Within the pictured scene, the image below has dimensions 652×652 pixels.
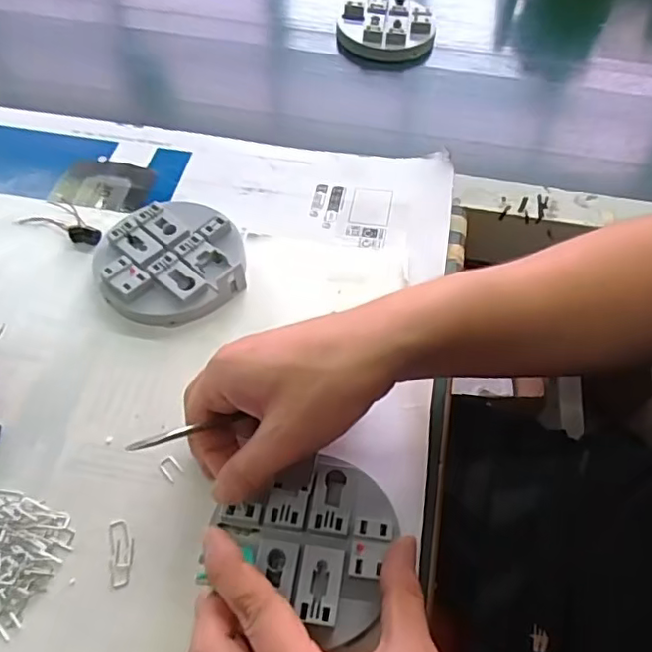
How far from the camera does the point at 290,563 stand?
0.30 meters

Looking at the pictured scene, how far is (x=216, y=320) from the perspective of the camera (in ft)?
1.37

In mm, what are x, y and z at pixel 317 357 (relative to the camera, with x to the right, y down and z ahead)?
(-4, 15, 280)

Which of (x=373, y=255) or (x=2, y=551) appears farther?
(x=373, y=255)

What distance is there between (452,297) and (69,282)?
0.916 ft

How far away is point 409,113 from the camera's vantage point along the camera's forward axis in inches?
65.60

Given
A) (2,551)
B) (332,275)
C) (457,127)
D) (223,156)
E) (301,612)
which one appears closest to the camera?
(301,612)

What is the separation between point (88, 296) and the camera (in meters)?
0.42

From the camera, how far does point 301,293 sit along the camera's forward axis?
0.43m

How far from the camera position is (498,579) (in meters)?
0.47

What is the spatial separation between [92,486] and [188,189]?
0.24 metres

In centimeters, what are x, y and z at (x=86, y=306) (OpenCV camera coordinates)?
(-16.5, -1.3, 41.9)

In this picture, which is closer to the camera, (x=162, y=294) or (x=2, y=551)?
(x=2, y=551)

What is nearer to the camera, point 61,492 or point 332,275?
point 61,492

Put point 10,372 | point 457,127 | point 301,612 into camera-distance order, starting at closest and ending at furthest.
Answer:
point 301,612
point 10,372
point 457,127

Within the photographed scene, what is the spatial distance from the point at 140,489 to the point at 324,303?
0.572 ft

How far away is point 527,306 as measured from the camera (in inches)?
12.17

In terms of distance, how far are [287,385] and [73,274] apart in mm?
235

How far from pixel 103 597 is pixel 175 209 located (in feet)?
0.87

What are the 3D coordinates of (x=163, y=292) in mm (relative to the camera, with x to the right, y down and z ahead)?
(-108, -22, 404)

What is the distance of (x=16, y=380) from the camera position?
38.3 centimetres

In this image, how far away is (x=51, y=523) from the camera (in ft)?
1.09

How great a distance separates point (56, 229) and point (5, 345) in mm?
107
